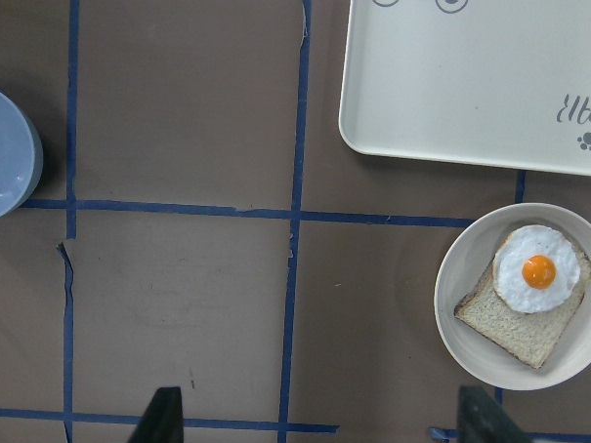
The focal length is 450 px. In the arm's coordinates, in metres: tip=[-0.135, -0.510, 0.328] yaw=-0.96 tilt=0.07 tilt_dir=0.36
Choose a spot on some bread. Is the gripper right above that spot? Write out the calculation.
Bread: pixel (528, 336)
Where the gripper would land: (289, 276)
Error right in the picture ≈ 0.253 m
Error up in the picture ≈ -0.067 m
Picture right, in the arm's axes = (cos(yaw), sin(yaw)) = (cos(-0.96), sin(-0.96)) = (0.574, -0.819)
Picture up, in the arm's axes = (-sin(yaw), cos(yaw)) = (0.819, 0.574)
Move = error right × picture right + error up × picture up = 0.253 × (0.574, -0.819) + (-0.067) × (0.819, 0.574) = (0.090, -0.246) m
New position = tip + move = (-0.135, -0.510) + (0.090, -0.246) = (-0.045, -0.756) m
Distance to move = √(0.090² + (-0.246)²) = 0.262 m
Lined up (within 0.02 m)? 0.262 ≥ 0.02, so no
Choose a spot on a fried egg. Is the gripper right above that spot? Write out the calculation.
Fried egg: pixel (535, 262)
Where the gripper would land: (289, 276)
Error right in the picture ≈ 0.251 m
Error up in the picture ≈ 0.012 m
Picture right, in the arm's axes = (cos(yaw), sin(yaw)) = (cos(-0.96), sin(-0.96)) = (0.574, -0.819)
Picture up, in the arm's axes = (-sin(yaw), cos(yaw)) = (0.819, 0.574)
Move = error right × picture right + error up × picture up = 0.251 × (0.574, -0.819) + 0.012 × (0.819, 0.574) = (0.154, -0.199) m
New position = tip + move = (-0.135, -0.510) + (0.154, -0.199) = (0.019, -0.709) m
Distance to move = √(0.154² + (-0.199)²) = 0.252 m
Lined up (within 0.02 m)? 0.252 ≥ 0.02, so no
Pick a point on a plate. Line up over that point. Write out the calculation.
Plate: pixel (470, 254)
Where the gripper would land: (289, 276)
Error right in the picture ≈ 0.195 m
Error up in the picture ≈ 0.020 m
Picture right, in the arm's axes = (cos(yaw), sin(yaw)) = (cos(-0.96), sin(-0.96)) = (0.574, -0.819)
Picture up, in the arm's axes = (-sin(yaw), cos(yaw)) = (0.819, 0.574)
Move = error right × picture right + error up × picture up = 0.195 × (0.574, -0.819) + 0.020 × (0.819, 0.574) = (0.128, -0.148) m
New position = tip + move = (-0.135, -0.510) + (0.128, -0.148) = (-0.007, -0.658) m
Distance to move = √(0.128² + (-0.148)²) = 0.196 m
Lined up before the move (within 0.02 m)? 0.196 ≥ 0.02, so no
